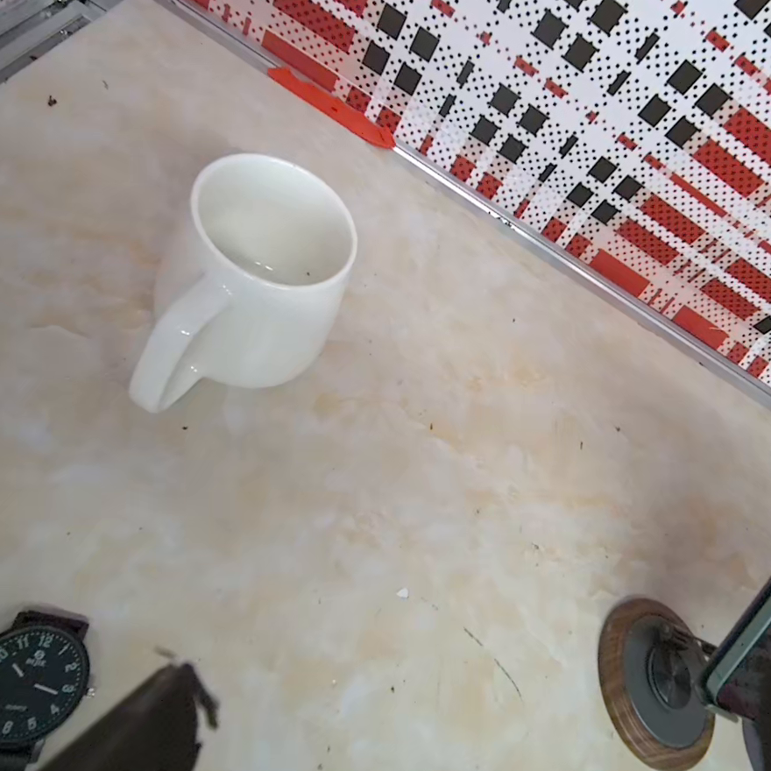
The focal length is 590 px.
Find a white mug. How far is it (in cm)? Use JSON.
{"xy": [293, 221], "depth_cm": 32.8}
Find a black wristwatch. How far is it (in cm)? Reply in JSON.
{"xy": [24, 684], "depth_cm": 22.2}
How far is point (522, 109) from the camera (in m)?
0.520
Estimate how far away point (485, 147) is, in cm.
55.3
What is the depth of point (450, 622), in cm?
33.1
